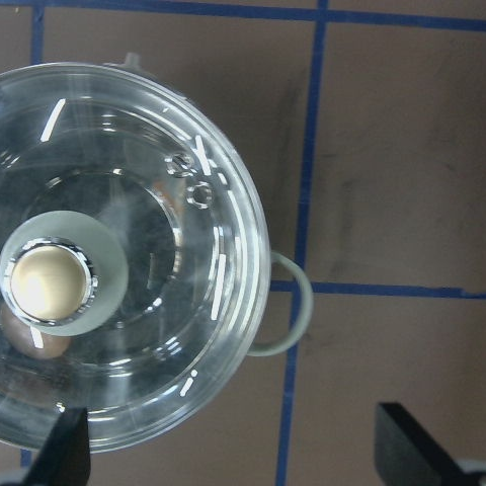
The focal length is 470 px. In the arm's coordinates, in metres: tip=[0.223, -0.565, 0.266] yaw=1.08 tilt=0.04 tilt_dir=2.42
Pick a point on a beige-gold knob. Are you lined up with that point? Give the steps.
Beige-gold knob: pixel (50, 282)
Going straight down, the gripper lands at: (209, 318)
Error right in the picture ≈ -0.077 m
Error up in the picture ≈ 0.040 m
Picture right, in the arm's axes = (cos(yaw), sin(yaw)) = (cos(1.08), sin(1.08)) = (0.471, 0.882)
Picture up, in the arm's axes = (-sin(yaw), cos(yaw)) = (-0.882, 0.471)
Move = error right × picture right + error up × picture up = -0.077 × (0.471, 0.882) + 0.040 × (-0.882, 0.471) = (-0.072, -0.049) m
Target = tip + move = (0.223, -0.565) + (-0.072, -0.049) = (0.151, -0.614) m
Distance to move = √((-0.072)² + (-0.049)²) = 0.087 m
Lined up (within 0.02 m)? 0.087 ≥ 0.02, so no
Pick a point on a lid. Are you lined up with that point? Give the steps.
Lid: pixel (72, 247)
Going straight down, the gripper lands at: (209, 318)
Error right in the picture ≈ -0.068 m
Error up in the picture ≈ 0.055 m
Picture right, in the arm's axes = (cos(yaw), sin(yaw)) = (cos(1.08), sin(1.08)) = (0.471, 0.882)
Picture up, in the arm's axes = (-sin(yaw), cos(yaw)) = (-0.882, 0.471)
Move = error right × picture right + error up × picture up = -0.068 × (0.471, 0.882) + 0.055 × (-0.882, 0.471) = (-0.081, -0.034) m
Target = tip + move = (0.223, -0.565) + (-0.081, -0.034) = (0.142, -0.599) m
Distance to move = √((-0.081)² + (-0.034)²) = 0.088 m
Lined up (within 0.02 m)? 0.088 ≥ 0.02, so no
